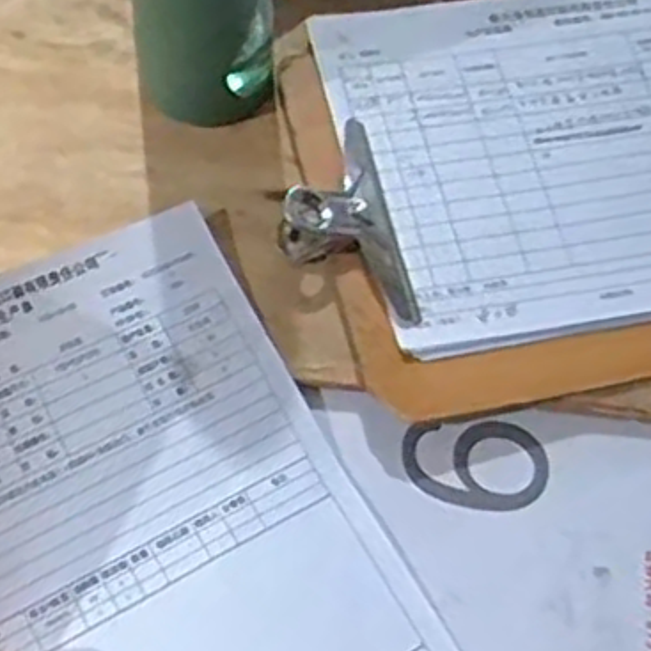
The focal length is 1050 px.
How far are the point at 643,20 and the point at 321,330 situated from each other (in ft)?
0.888

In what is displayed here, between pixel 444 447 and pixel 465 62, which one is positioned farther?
pixel 465 62

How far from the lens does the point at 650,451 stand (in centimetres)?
52.1

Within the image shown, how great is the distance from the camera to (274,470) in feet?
1.634

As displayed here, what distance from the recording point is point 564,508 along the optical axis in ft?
1.671

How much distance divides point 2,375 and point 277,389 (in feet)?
0.426

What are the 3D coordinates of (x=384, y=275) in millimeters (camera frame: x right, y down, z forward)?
(29, -25, 524)

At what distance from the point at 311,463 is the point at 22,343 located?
0.479ft

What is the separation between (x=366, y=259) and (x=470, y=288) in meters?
0.054

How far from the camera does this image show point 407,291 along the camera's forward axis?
0.521 m

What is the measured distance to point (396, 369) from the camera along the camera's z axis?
50.7 centimetres

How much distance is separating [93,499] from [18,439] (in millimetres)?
43

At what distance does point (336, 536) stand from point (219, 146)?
21.4 cm

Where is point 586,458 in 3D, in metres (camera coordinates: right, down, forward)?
(0.126, 0.064, 0.518)

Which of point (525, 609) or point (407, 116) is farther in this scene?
point (407, 116)

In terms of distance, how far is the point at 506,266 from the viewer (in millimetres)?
535

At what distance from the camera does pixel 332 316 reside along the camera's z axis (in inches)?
20.61

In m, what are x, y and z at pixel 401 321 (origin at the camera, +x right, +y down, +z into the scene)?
(0.037, -0.002, 0.513)

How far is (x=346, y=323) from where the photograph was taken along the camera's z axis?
51.9 cm

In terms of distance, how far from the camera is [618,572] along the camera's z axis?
1.632ft
